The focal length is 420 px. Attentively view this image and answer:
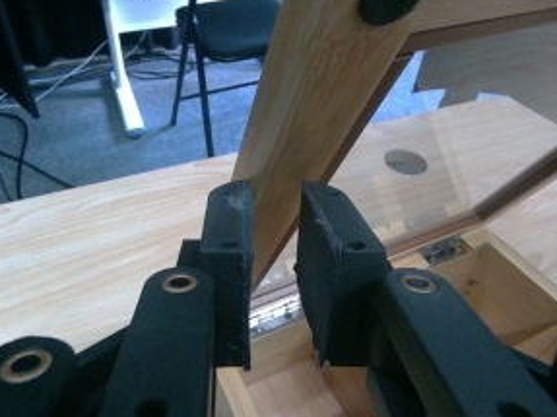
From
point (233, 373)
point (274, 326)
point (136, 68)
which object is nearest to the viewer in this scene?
point (233, 373)

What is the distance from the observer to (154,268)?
363 millimetres

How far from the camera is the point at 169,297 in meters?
0.066

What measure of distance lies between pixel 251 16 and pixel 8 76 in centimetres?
82.6

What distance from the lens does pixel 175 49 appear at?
6.588 ft

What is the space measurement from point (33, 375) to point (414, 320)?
0.177ft

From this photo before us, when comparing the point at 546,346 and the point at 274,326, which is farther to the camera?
the point at 546,346

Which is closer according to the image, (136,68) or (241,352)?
(241,352)

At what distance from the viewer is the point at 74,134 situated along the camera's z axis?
1.511 meters

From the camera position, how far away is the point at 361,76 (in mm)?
118

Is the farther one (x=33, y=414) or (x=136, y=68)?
(x=136, y=68)

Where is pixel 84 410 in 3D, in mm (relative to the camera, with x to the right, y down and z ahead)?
(-28, 29, 58)

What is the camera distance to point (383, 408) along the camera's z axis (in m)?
0.073

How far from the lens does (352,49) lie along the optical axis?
4.27 inches

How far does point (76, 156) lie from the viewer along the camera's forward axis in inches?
55.89

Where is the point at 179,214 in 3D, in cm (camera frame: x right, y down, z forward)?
(-10.0, 0.6, 41.6)

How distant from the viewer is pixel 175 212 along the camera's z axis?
1.367ft

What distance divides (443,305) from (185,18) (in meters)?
1.293

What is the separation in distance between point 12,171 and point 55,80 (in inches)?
23.46

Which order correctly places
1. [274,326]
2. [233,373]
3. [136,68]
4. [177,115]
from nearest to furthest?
[233,373] → [274,326] → [177,115] → [136,68]

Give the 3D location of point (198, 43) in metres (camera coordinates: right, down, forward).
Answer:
(-0.222, -0.457, 1.143)

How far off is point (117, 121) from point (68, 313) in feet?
4.653

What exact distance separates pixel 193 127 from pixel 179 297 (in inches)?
62.79
